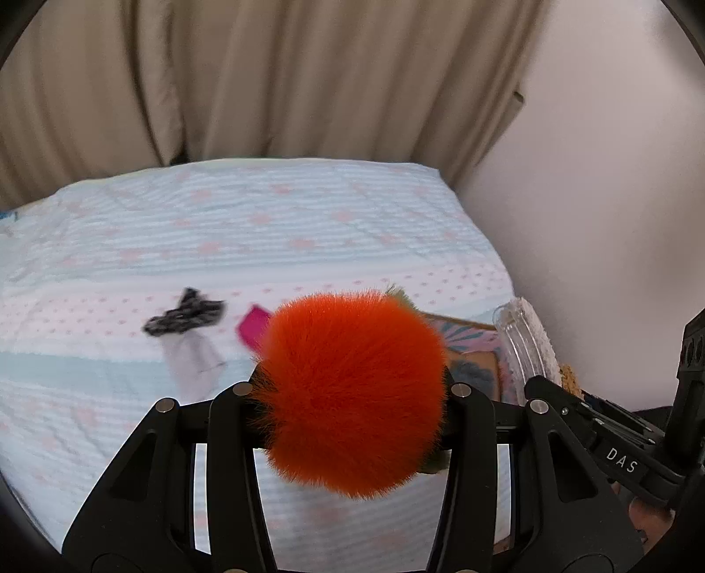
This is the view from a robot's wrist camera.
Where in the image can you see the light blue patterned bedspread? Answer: column 265, row 229
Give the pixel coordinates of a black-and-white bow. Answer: column 185, row 311
